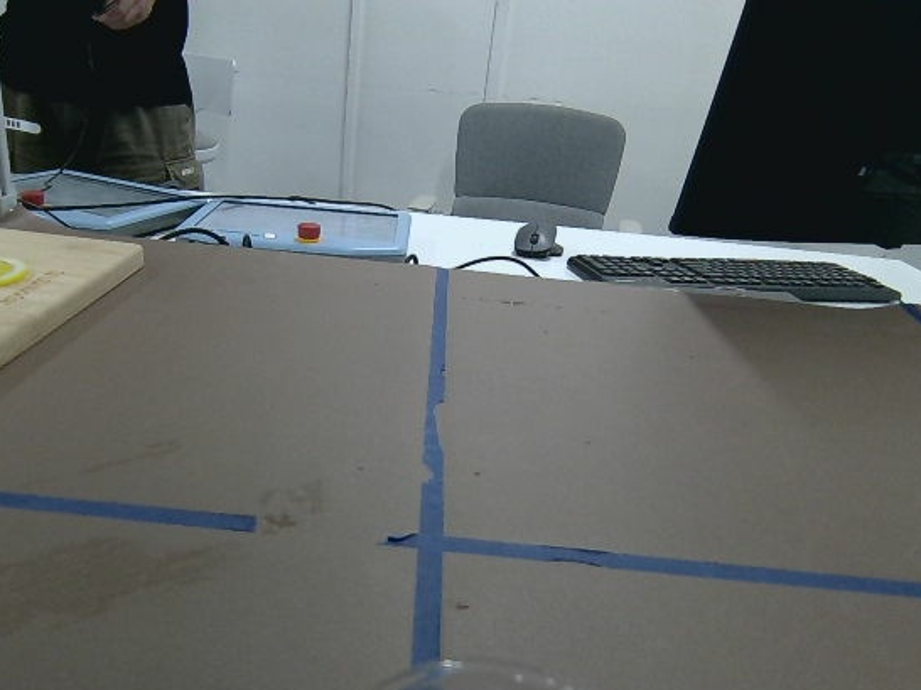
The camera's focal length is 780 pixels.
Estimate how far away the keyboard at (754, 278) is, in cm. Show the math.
Physical size ≈ 43.8 cm
Edges: (572, 271), (880, 283)
Apparent size = sqrt((880 - 572)^2 + (283 - 271)^2) = 308 px
Distance = focal length * physical size / apparent size = 780 * 43.8 / 308 = 110.9 cm
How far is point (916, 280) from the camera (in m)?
1.181
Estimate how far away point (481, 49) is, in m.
2.350
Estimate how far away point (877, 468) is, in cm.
41.0
